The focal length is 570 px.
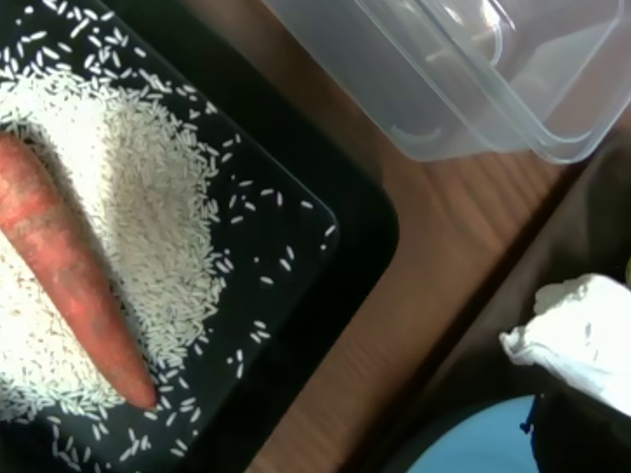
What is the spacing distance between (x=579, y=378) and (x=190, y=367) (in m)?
0.205

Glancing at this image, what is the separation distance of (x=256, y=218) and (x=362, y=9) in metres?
0.105

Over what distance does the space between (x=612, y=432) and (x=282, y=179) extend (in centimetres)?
21.3

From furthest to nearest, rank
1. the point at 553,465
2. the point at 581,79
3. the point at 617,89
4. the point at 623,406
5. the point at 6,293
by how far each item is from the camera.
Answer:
the point at 623,406
the point at 581,79
the point at 617,89
the point at 6,293
the point at 553,465

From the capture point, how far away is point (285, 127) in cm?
25.6

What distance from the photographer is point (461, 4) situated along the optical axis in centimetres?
32.7

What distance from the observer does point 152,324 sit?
24.9 centimetres

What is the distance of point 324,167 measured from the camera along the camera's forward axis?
26.5 centimetres

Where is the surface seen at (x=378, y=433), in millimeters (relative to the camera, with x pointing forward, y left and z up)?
(301, -32, -103)

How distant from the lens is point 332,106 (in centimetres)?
29.4

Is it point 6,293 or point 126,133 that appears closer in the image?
point 6,293

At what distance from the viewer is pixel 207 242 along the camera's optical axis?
0.261m

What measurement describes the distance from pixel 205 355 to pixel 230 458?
0.151 feet

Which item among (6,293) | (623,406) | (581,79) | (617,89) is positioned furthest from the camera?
(623,406)

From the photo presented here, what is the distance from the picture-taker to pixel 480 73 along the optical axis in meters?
0.217

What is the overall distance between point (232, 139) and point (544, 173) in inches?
7.71

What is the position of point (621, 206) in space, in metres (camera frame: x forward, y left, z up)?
(0.371, -0.190, 0.019)

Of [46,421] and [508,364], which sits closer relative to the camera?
[46,421]

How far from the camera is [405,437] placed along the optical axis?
11.86 inches

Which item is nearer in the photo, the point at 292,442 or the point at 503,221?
the point at 292,442

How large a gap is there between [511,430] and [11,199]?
10.55 inches

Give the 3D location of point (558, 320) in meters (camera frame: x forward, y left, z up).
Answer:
(0.308, -0.126, -0.044)

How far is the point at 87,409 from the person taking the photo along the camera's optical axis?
0.779ft
